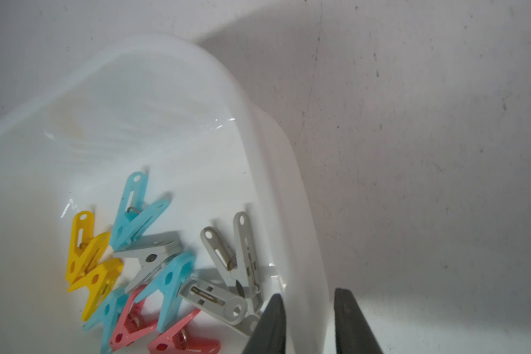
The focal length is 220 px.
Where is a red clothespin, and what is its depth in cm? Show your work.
Pixel: (131, 328)
Edge pixels: (121, 314), (155, 329)
Size in the image = sqrt((155 - 121)^2 + (329 - 314)^2) = 37 px
Actual size ≈ 2.6 cm
Depth = focal length * actual size / size in the image = 220 * 2.6 / 37 = 15.5 cm
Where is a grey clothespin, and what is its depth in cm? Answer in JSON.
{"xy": [154, 249], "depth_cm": 15.1}
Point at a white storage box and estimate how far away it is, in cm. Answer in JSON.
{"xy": [151, 109], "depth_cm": 13.0}
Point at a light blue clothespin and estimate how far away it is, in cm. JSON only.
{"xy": [174, 276], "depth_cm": 14.5}
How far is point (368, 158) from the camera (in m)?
0.122
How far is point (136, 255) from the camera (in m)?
0.156
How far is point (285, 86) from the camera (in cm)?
13.5
